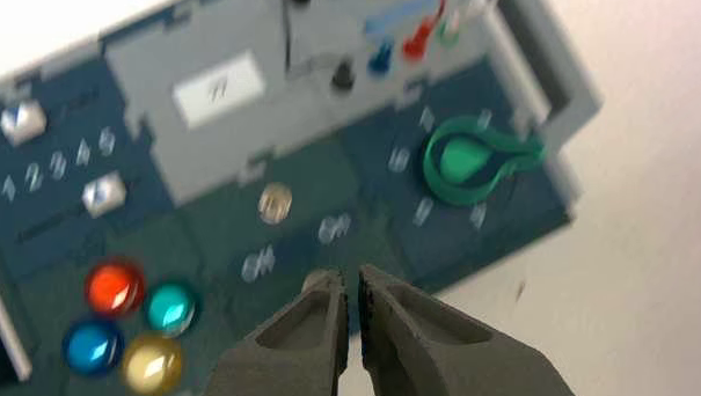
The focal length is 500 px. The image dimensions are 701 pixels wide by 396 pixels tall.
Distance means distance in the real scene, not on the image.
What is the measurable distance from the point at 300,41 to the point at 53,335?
213 mm

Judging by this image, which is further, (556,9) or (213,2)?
(556,9)

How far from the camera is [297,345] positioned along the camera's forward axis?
0.089m

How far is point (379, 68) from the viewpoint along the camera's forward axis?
28.8 centimetres

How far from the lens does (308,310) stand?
0.105 m

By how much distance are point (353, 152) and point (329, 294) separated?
0.176 m

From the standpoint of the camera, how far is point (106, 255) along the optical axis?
0.266 metres

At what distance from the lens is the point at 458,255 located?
0.285 m

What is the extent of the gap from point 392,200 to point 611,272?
0.204 meters

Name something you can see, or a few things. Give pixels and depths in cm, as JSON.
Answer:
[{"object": "knob", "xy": [464, 161], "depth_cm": 26.9}]

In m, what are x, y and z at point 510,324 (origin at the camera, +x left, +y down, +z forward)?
(-0.116, 0.093, 0.372)

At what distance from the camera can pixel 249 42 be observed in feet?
0.938

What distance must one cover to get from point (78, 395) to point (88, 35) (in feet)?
0.835

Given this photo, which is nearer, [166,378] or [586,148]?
[166,378]

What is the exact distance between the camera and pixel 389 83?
29.1cm

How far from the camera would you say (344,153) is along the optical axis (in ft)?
0.934

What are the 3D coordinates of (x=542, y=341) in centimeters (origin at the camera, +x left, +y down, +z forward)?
(-14.0, 10.5, 37.3)

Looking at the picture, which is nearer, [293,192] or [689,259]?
[293,192]
